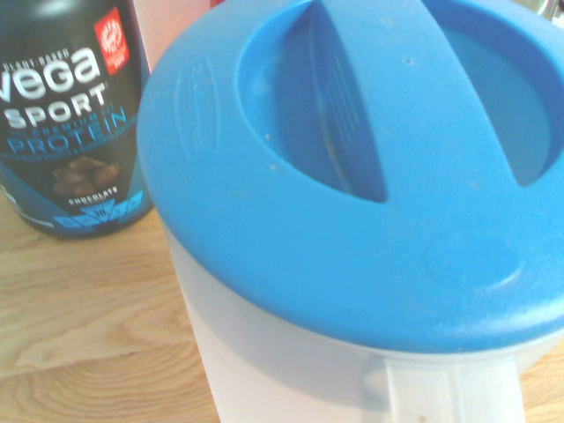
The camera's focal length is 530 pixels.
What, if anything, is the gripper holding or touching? No gripper is visible in the photo, so nothing can be seen being held or touched by one.
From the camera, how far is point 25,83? 29.0 cm
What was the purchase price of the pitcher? The photo cannot show that.
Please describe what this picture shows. A translucent plastic pitcher with a blue lid stands on a wooden surface, with a dark container of chocolate Vega Sport protein behind it to the left.
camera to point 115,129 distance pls 34.3 cm
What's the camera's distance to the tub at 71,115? 31.7 cm
